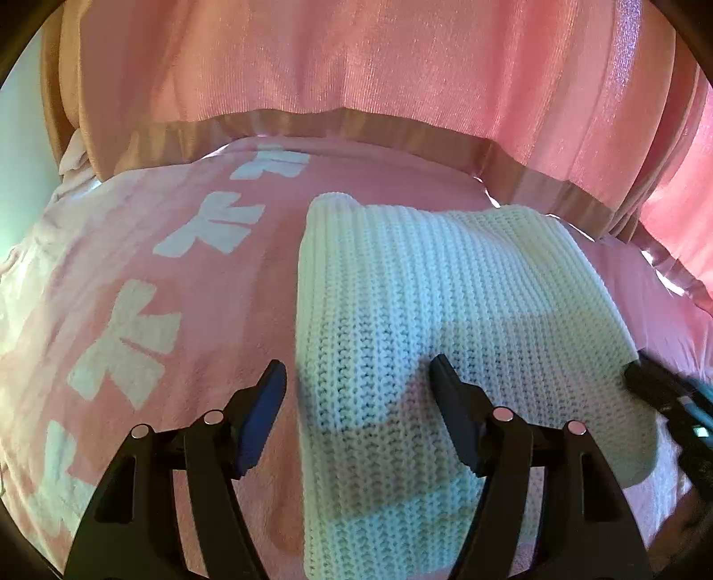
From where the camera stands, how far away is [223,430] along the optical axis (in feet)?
0.217

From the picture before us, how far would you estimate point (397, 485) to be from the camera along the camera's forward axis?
84 mm

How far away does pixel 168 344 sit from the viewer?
157mm

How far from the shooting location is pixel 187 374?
0.146 metres

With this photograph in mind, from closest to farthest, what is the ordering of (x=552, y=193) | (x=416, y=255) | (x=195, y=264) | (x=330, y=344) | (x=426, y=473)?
(x=426, y=473) < (x=330, y=344) < (x=416, y=255) < (x=195, y=264) < (x=552, y=193)

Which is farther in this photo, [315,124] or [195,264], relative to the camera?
[315,124]

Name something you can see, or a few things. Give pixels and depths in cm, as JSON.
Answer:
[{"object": "white knitted garment", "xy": [445, 290], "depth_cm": 13.4}, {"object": "pink blanket", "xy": [231, 312], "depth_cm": 18.3}, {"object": "pink curtain", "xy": [379, 67], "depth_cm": 25.5}]

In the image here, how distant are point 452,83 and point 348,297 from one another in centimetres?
33.1

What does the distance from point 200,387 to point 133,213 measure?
9.97 inches

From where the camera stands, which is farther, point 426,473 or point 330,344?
point 330,344

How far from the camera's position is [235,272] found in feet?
0.686

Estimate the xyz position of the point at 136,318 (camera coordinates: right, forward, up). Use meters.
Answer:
(-0.172, 0.164, -0.021)

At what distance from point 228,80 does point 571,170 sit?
19.92 inches

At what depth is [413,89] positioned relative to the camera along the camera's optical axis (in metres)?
0.279

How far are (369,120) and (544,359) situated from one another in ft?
1.191

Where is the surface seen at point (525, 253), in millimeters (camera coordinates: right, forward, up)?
(116, 161, 26)

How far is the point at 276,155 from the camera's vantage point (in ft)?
1.150

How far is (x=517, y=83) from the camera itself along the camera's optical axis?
235 mm
